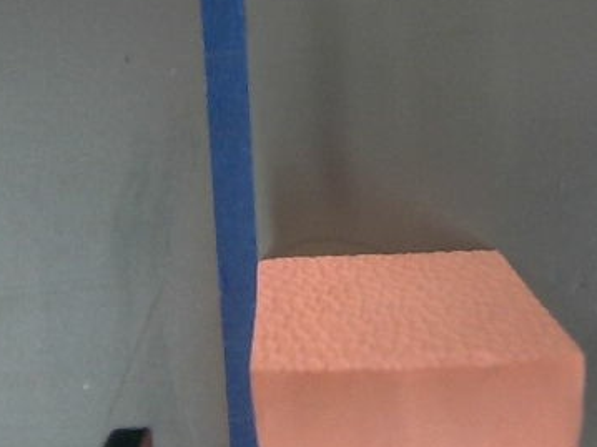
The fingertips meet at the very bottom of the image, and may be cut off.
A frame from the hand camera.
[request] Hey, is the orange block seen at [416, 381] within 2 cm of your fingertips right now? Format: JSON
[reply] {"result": false}
